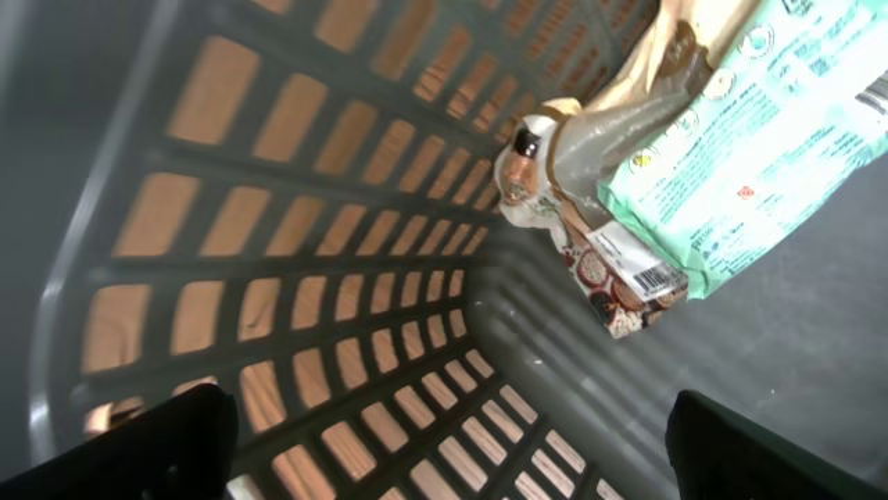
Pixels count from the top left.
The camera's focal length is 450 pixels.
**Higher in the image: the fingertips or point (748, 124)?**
Point (748, 124)

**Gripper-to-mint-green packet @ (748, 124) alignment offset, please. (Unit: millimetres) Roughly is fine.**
right: 122 / up: 39

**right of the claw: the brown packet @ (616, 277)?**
Yep

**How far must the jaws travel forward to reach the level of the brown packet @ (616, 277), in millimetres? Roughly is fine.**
138

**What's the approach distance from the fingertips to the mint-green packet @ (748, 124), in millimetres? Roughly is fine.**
113

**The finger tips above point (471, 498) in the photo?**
Yep

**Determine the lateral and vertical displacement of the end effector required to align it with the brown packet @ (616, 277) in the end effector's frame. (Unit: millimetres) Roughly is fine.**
right: 91 / down: 45

